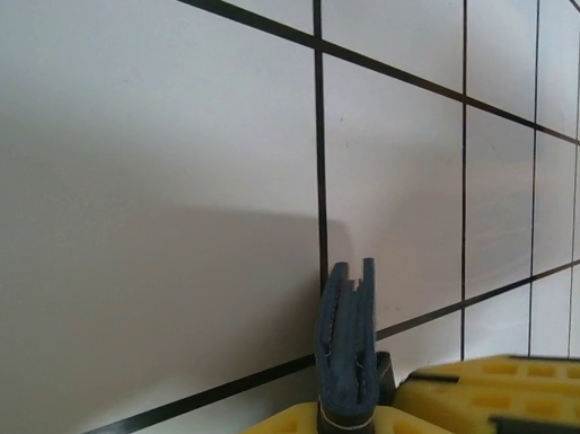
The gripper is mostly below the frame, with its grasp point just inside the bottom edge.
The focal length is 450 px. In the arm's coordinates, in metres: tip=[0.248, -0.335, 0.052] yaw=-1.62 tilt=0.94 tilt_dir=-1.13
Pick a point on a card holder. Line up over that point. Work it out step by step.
Card holder: at (346, 331)
Spot straight below the gripper: (224, 386)
Gap right in the image ≈ 0.003 m
Gap up in the image ≈ 0.020 m
Image right, in the arm's axes = (cos(yaw), sin(yaw)) = (cos(-1.62), sin(-1.62)) = (-0.049, -0.999)
Image up, in the arm's axes = (-sin(yaw), cos(yaw)) = (0.999, -0.049)
Move = gap right × image right + gap up × image up = 0.003 × (-0.049, -0.999) + 0.020 × (0.999, -0.049) = (0.020, -0.004) m
New position = tip + move = (0.248, -0.335) + (0.020, -0.004) = (0.268, -0.339) m
Length of the move = √(0.020² + (-0.004)²) = 0.02040 m
Already lined up (within 0.02 m)? 0.02040 ≥ 0.02, so no
